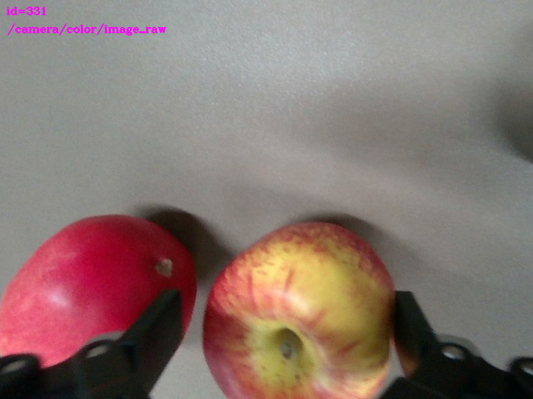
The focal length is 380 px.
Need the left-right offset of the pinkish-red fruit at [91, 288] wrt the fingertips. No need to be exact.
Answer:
7 cm left to line up with the pinkish-red fruit at [91, 288].
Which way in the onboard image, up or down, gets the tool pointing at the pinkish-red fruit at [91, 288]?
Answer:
Shift up, then it points at the pinkish-red fruit at [91, 288].
